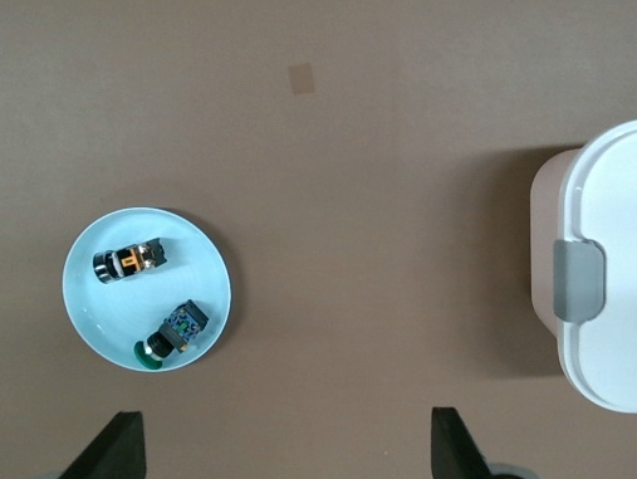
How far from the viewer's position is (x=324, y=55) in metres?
0.49

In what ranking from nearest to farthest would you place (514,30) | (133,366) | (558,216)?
(558,216) < (514,30) < (133,366)

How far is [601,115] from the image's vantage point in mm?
495

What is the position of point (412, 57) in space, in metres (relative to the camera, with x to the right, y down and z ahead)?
(0.096, -0.186, 0.492)

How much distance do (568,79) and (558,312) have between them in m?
0.25

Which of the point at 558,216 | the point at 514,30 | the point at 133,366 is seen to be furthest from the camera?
the point at 133,366

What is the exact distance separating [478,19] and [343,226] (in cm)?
25.0

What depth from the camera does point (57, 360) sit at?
0.57 meters

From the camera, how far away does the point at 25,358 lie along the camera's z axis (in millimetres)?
567

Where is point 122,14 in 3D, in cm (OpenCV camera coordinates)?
(-20.1, -23.1, 49.4)

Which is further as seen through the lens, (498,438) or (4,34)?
(498,438)

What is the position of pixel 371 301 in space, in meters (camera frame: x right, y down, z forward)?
(0.058, 0.068, 0.540)

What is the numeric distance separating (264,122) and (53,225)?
0.858 ft

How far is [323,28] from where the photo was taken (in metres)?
0.49

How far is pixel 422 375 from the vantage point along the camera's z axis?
553 mm

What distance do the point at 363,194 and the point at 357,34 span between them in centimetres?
16.2

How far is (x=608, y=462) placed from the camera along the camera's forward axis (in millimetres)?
563

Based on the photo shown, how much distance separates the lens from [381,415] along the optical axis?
564 millimetres

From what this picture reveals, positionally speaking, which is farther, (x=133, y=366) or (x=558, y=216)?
(x=133, y=366)

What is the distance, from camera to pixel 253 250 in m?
0.54

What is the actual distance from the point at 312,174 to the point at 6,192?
337mm

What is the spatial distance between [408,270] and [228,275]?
196 mm

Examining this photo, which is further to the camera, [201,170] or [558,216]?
[201,170]
